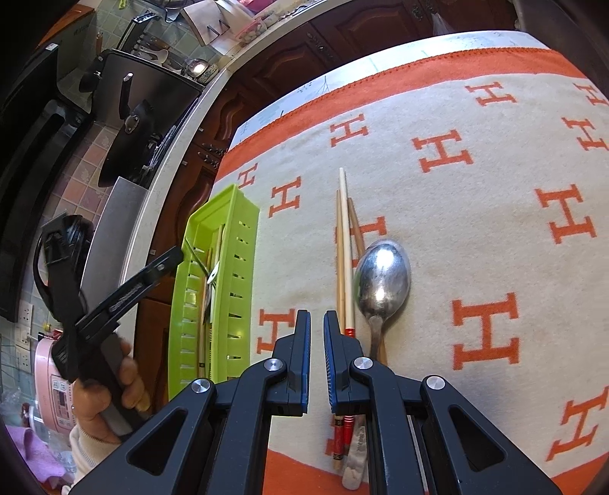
The point at column 479, row 326 appears at a camera distance of 11 centimetres.
Relative to the camera, the point at column 327, row 99 sits at a depth of 30 centimetres.
Seen from the camera, of the point at column 299, row 108 and the point at column 416, row 282 the further one is the point at column 299, row 108.
The straight-line distance between the point at column 213, row 335 and the point at column 416, row 282 is 17 centimetres.
When the point at column 209, row 161 and the point at column 355, row 167 are compared by distance to the camera, the closer is the point at column 355, row 167.
In the real scene, the point at column 299, row 108 and the point at column 209, row 161 are separated by 35 centimetres, point to point.
The range from the camera to the point at column 213, row 335 is 19 centimetres.
The 3D distance between the point at column 355, row 167 and the point at column 479, row 326 comes to 18 centimetres.
